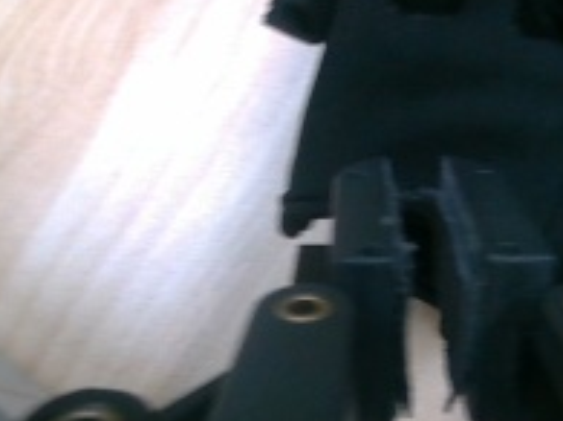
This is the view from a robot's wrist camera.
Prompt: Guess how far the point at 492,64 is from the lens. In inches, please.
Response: Looking through the camera, the point at 492,64 is about 4.6 inches away.

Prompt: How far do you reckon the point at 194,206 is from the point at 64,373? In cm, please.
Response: The estimated distance from the point at 64,373 to the point at 194,206 is 5.6 centimetres.

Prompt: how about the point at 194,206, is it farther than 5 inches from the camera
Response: yes

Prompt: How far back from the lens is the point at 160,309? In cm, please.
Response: The distance between the lens and the point at 160,309 is 17.6 centimetres.

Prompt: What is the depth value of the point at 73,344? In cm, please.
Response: The point at 73,344 is at a depth of 17.5 centimetres.

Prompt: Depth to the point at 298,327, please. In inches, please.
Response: In camera coordinates, the point at 298,327 has a depth of 2.9 inches.

